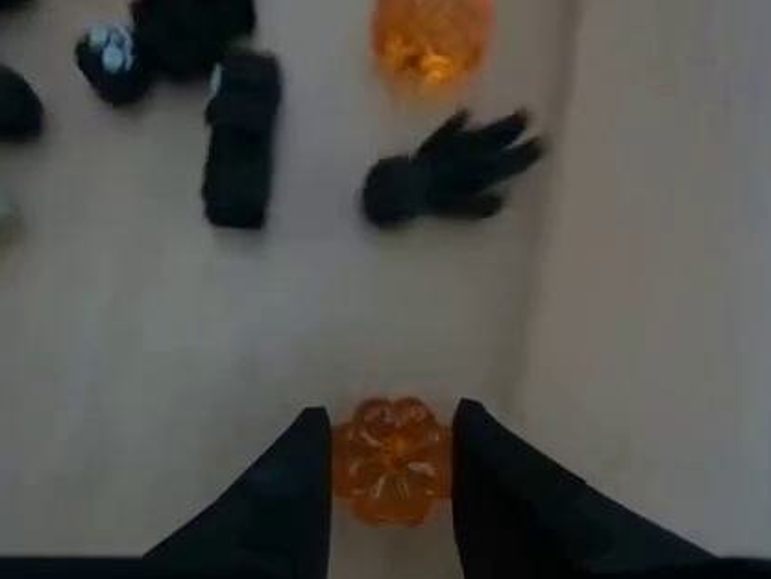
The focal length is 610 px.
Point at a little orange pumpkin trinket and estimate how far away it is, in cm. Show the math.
Location: (391, 443)
Opposite edges: (392, 402), (392, 524)
Apparent size = 524 - 402 = 122 px
Actual size ~ 2.0 cm
Depth = focal length * actual size / apparent size = 610 * 2.0 / 122 = 10.0 cm
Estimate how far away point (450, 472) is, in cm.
9.8
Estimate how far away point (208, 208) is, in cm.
10.8
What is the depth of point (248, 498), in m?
0.07
